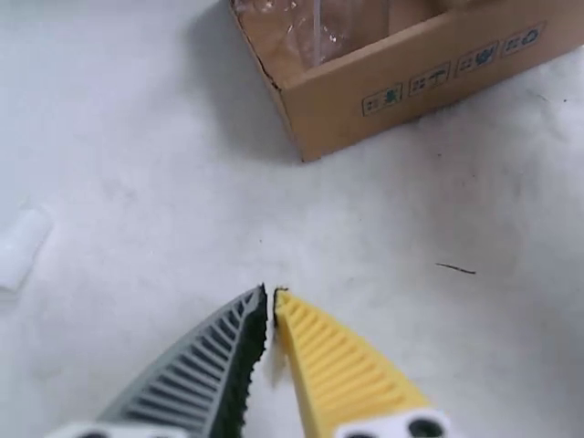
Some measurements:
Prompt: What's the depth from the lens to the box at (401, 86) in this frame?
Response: Around 6.6 inches.

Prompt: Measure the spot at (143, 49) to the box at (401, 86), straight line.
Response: Around 6.5 inches.

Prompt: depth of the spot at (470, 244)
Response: Around 6.4 inches.

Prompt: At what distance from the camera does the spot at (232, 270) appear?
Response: Around 7.0 inches.

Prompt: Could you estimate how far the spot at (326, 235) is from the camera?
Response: Around 6.9 inches.

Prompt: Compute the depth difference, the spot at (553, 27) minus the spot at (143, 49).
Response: Around -3.2 inches.

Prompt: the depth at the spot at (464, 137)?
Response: Around 7.1 inches.

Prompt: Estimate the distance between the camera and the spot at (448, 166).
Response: Around 7.0 inches.

